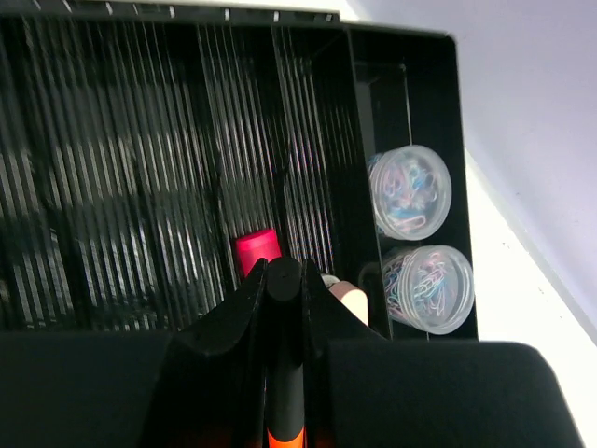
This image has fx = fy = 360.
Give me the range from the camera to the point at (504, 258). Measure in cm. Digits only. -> 34.9
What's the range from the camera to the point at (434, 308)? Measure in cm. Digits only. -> 24.3
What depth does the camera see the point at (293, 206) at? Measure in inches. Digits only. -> 9.6
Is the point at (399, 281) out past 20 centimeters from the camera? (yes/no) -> yes
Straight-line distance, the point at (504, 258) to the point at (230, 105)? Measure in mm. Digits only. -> 289
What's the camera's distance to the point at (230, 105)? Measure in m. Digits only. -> 0.225
